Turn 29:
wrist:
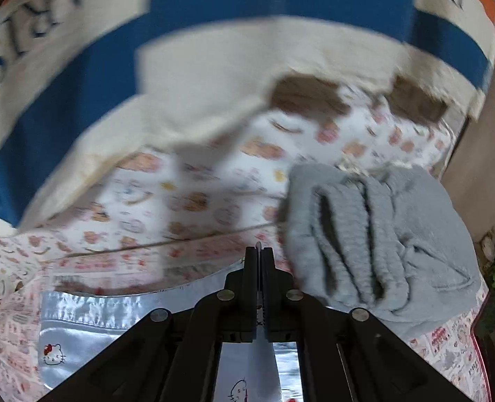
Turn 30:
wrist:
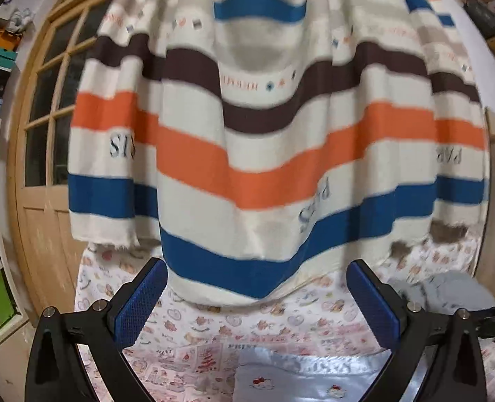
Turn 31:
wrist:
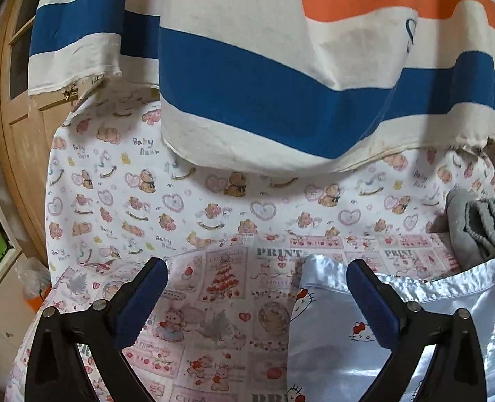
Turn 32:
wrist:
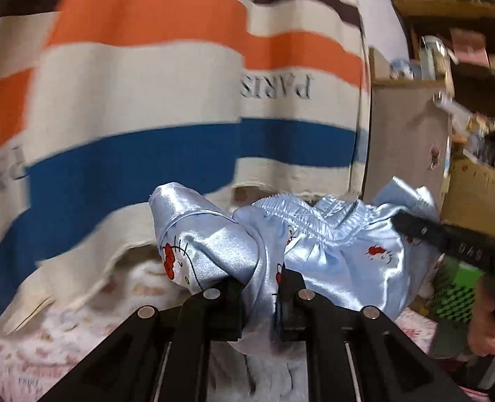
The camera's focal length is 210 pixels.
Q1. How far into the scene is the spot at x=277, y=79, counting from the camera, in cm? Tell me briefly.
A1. It's roughly 28.1 centimetres from the lens.

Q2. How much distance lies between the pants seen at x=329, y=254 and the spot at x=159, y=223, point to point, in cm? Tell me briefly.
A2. approx 11.4 centimetres

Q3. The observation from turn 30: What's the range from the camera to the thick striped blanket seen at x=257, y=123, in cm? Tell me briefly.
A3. It's 35.2 centimetres away.

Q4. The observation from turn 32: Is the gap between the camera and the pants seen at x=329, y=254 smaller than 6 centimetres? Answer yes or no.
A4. no

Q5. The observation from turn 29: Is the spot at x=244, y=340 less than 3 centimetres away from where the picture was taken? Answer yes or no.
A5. no

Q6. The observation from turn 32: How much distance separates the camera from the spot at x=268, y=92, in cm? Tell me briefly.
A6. 29.9 centimetres or so.

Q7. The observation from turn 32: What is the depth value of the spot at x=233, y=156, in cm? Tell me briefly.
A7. About 21.7 centimetres.

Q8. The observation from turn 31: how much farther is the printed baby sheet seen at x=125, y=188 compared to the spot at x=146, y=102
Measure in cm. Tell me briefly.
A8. 4.5 centimetres more distance.

